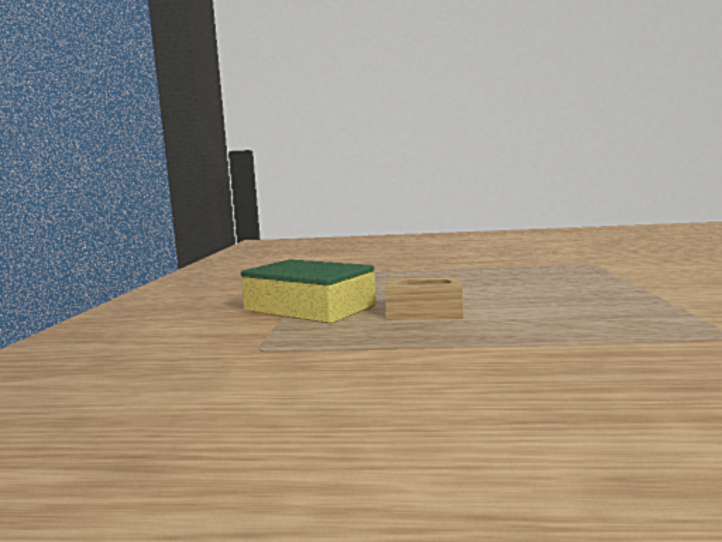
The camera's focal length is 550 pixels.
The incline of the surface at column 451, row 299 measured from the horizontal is 90 degrees.
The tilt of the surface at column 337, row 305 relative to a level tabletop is 90 degrees.
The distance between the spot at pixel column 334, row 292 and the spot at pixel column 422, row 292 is 0.08 m.
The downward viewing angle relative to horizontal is 11 degrees.
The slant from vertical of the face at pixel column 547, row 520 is 90 degrees.
